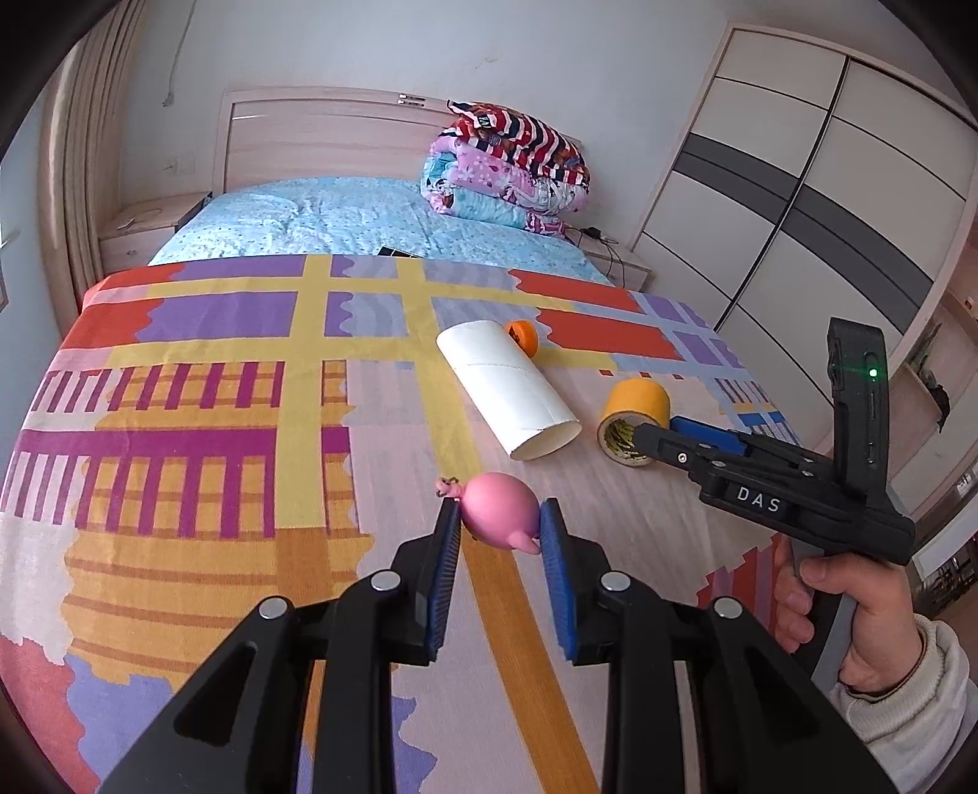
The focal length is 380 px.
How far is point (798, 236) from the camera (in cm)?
119.6
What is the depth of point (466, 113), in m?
1.13
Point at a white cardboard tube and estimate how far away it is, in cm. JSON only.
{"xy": [514, 398], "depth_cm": 21.1}
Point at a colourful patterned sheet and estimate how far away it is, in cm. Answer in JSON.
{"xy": [242, 431], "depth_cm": 17.1}
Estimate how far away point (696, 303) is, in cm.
181.4
